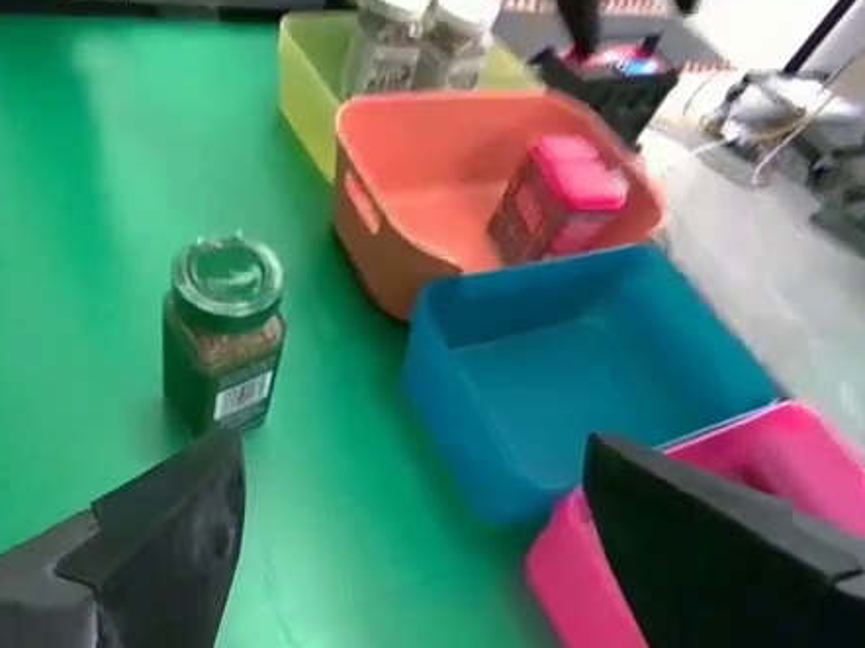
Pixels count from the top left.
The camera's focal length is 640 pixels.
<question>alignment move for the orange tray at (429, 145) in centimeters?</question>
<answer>3.6 right, then 2.9 up</answer>
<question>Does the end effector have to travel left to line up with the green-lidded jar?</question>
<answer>yes</answer>
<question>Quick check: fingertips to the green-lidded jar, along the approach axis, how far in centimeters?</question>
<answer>14.0</answer>
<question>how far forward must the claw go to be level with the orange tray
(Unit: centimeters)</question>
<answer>38.0</answer>
